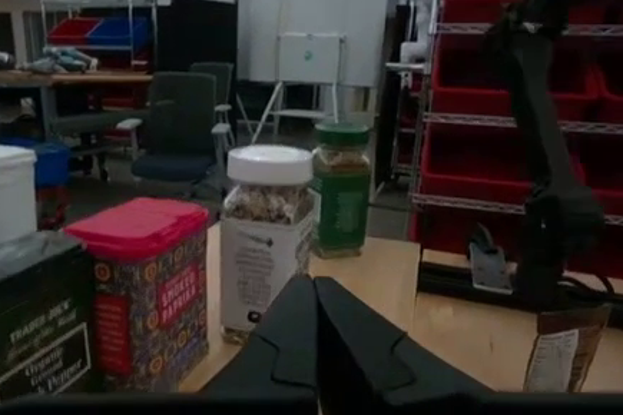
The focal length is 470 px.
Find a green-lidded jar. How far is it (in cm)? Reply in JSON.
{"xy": [343, 166], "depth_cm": 37.4}
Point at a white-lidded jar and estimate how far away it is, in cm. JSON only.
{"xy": [265, 226], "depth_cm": 23.1}
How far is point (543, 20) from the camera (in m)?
0.613
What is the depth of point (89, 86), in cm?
372.2
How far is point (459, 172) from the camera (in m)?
1.933
